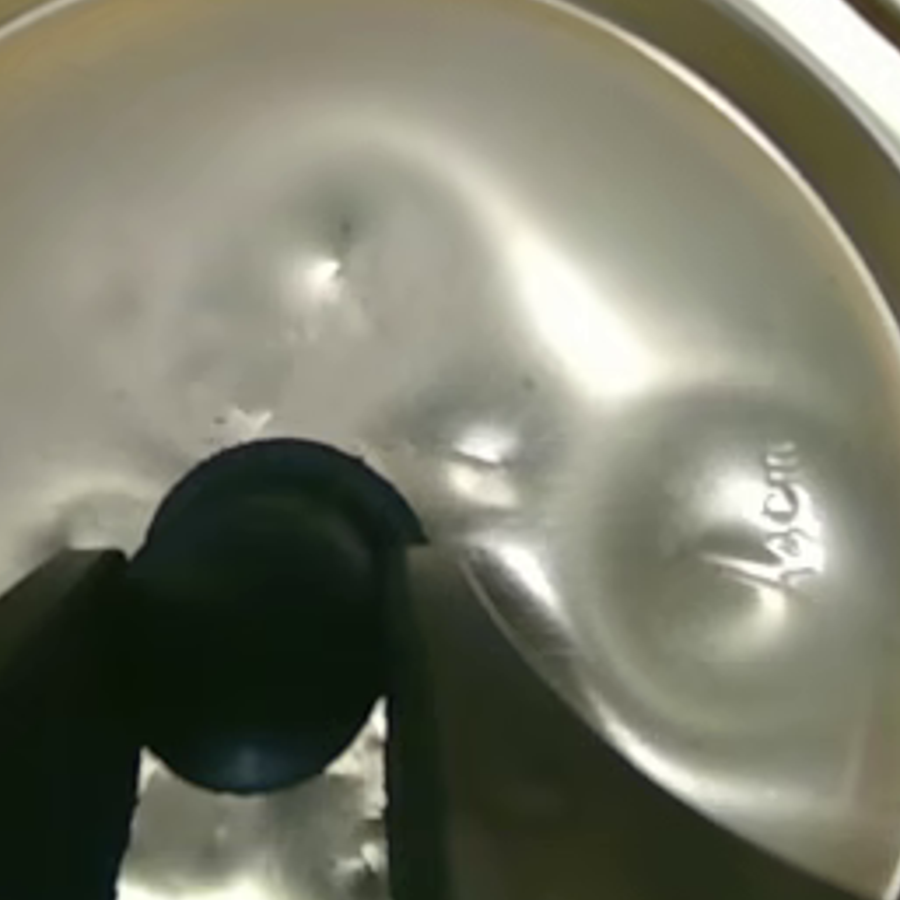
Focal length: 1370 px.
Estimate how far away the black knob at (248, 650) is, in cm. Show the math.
Actual size ≈ 3.3 cm
Endpoints: (214, 788), (301, 438)
Size in the image = √((301 − 214)² + (788 − 438)²) = 361 px
Distance = focal length × actual size / size in the image = 1370 × 3.3 / 361 = 12.5 cm
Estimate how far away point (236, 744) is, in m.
0.119
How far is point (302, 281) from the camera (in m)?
0.137
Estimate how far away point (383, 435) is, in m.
0.135
